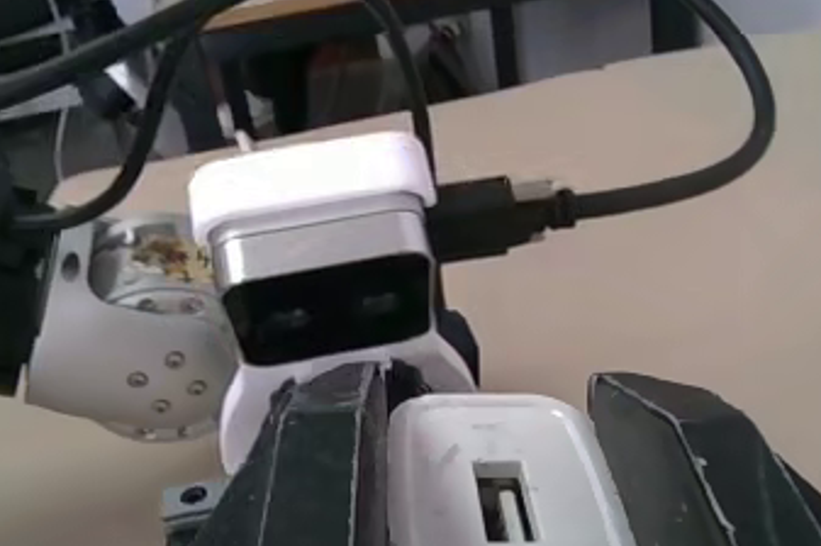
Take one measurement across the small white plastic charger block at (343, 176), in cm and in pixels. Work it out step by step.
Real size: about 4.7 cm
Edge pixels: (191, 202), (426, 163)
Size in pixels = sqrt((426 - 191)^2 + (202 - 163)^2) = 238 px
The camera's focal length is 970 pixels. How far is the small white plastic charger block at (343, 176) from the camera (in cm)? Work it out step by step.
Depth = focal length * real size / size in pixels = 970 * 4.7 / 238 = 19.2 cm
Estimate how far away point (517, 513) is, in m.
0.088
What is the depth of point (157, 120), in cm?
22.0
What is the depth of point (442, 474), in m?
0.093
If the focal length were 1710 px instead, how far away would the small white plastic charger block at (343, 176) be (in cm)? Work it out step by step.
Depth = focal length * real size / size in pixels = 1710 * 4.7 / 238 = 33.8 cm
